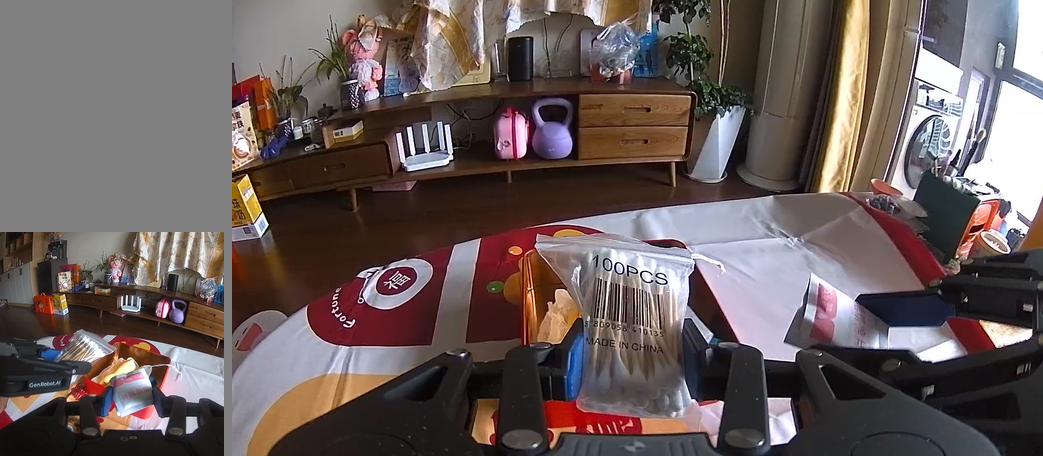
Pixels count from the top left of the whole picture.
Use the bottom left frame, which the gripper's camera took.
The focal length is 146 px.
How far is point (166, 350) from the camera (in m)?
0.538
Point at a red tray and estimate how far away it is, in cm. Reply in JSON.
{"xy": [164, 371], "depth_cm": 37.4}
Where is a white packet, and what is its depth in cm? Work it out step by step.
Location: (133, 394)
Endpoints: (127, 373), (139, 410)
Size in pixels = sqrt((139 - 127)**2 + (410 - 373)**2) = 39 px
Real size ~ 3.8 cm
Depth = focal length * real size / size in pixels = 146 * 3.8 / 39 = 14.2 cm
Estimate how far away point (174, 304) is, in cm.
150.6
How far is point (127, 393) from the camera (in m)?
0.133
